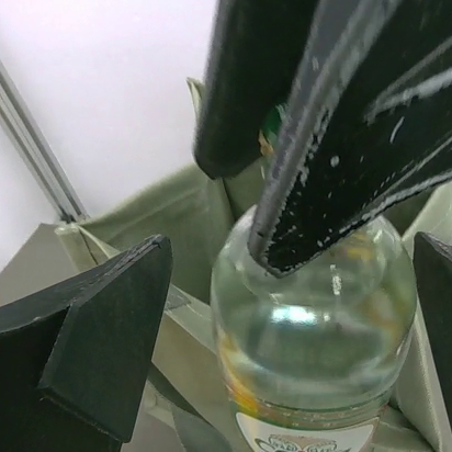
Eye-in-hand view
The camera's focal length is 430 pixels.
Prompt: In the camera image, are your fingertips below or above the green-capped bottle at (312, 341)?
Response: above

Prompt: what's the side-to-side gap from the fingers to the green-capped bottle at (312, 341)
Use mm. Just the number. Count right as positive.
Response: +6

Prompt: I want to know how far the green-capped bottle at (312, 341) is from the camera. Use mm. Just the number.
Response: 114

